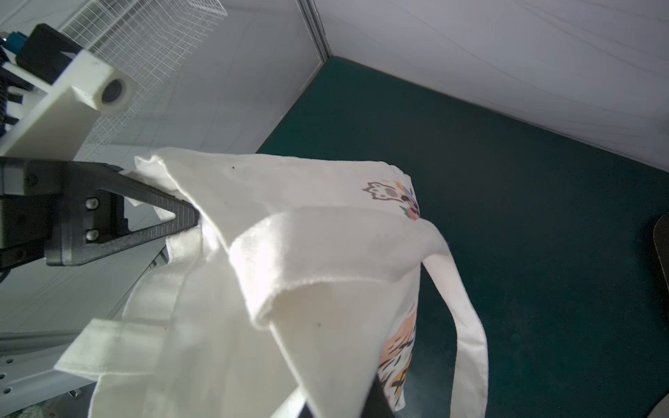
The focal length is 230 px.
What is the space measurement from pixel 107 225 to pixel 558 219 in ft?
2.096

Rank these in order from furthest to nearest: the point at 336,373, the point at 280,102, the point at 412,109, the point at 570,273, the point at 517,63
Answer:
the point at 280,102 > the point at 412,109 > the point at 517,63 > the point at 570,273 > the point at 336,373

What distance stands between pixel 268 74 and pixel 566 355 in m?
0.849

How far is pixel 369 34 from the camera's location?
24.20 inches

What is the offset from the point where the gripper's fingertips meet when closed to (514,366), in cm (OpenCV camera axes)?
(28.7, 19.4, 28.6)

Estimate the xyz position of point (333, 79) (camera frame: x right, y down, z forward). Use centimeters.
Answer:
(-1.2, -37.5, 74.7)

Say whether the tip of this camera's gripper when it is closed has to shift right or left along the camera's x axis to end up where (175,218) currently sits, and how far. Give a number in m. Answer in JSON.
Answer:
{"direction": "left", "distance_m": 0.131}

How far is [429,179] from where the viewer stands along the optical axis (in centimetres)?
53.8

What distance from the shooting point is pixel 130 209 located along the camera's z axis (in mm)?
189

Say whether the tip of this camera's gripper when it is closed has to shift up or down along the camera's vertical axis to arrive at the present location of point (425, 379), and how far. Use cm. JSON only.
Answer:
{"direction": "down", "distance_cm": 23.0}

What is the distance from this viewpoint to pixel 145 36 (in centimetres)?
44.2

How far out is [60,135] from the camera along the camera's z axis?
0.144 meters

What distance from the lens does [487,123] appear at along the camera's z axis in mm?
548

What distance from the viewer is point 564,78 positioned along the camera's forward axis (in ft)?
1.367

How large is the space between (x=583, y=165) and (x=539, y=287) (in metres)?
0.251

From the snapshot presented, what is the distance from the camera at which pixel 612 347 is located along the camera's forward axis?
35.9cm

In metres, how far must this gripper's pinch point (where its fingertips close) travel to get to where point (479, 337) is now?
0.120

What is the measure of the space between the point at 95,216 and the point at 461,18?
1.965 feet

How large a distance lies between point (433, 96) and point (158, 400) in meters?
0.710

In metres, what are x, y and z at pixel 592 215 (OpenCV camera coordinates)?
(0.465, 0.016, 0.428)

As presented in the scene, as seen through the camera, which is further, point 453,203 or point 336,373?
point 453,203

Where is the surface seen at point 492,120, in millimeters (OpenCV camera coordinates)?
(362, -187, 549)

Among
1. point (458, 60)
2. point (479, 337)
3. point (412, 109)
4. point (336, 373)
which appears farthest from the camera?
point (412, 109)

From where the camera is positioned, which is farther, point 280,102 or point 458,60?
point 280,102

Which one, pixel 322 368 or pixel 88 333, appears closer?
pixel 322 368

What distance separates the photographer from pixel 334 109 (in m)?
0.702
